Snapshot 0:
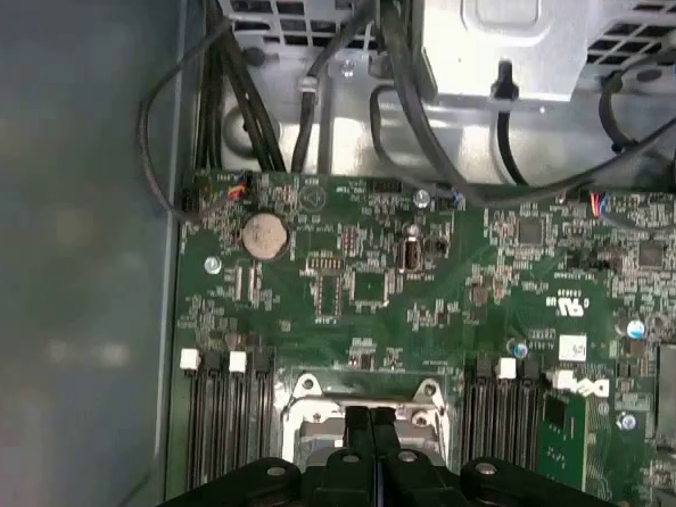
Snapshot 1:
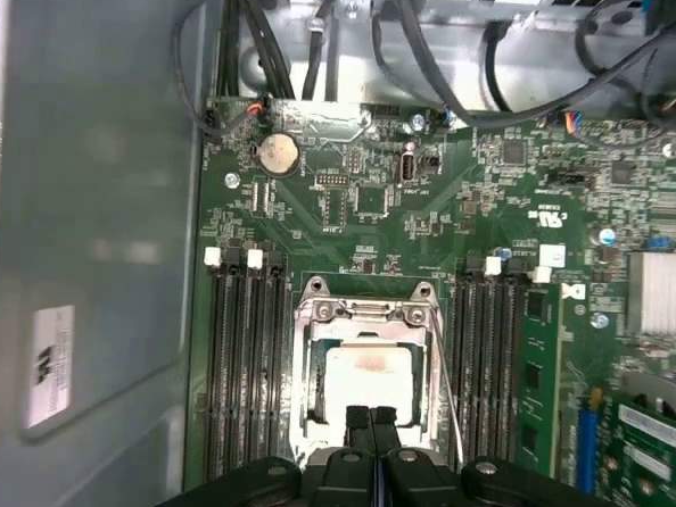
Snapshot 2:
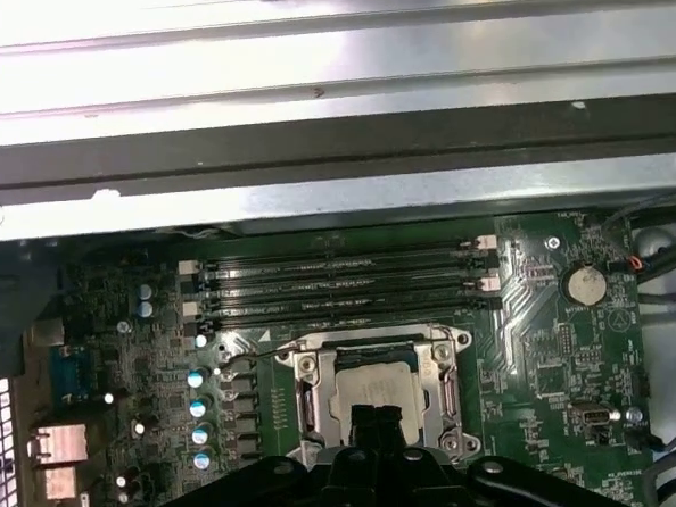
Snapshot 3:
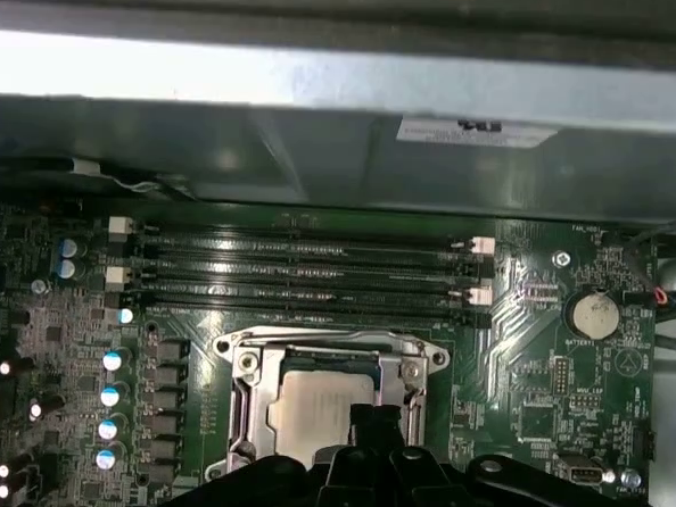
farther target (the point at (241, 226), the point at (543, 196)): point at (241, 226)
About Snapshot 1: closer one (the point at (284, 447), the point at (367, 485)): point at (367, 485)
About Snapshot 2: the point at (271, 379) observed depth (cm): 23.6
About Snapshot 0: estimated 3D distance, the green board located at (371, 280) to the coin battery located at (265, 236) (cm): 5.2
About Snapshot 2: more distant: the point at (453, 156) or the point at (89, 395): point at (89, 395)
